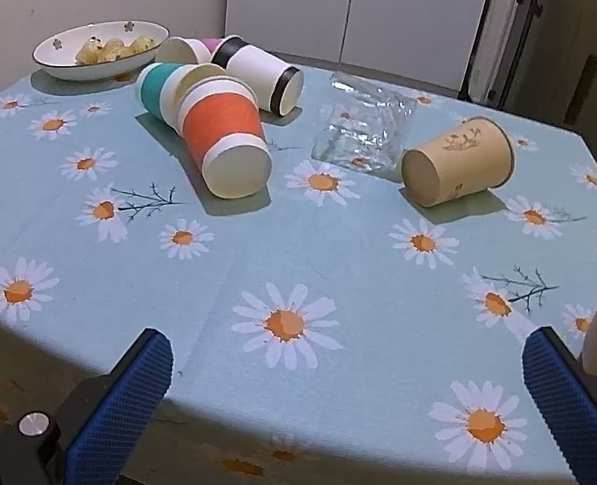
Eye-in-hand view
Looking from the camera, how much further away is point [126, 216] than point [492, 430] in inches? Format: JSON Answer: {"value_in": 4.2}
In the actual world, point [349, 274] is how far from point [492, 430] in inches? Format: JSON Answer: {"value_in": 5.6}
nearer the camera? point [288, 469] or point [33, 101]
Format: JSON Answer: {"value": "point [288, 469]"}
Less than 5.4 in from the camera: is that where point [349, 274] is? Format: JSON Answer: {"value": false}
